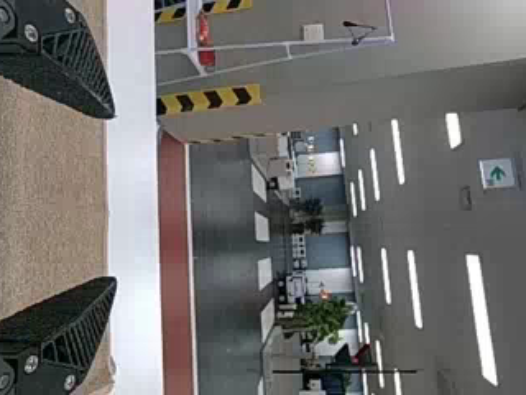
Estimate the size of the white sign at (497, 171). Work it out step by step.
Real span ≈ 22.1 cm
Edges: (496, 160), (499, 188)
Span in pixels = √((499 - 496)² + (188 - 160)²) = 28 px
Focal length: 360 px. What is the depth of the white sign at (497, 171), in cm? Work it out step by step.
Distance = focal length · real span / span in pixels = 360 · 22.1 / 28 = 284.1 cm
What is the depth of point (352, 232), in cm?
998.2
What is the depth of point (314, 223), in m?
10.59
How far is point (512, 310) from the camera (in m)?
3.07
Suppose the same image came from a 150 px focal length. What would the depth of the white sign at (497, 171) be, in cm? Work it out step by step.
Distance = focal length · real span / span in pixels = 150 · 22.1 / 28 = 118.4 cm
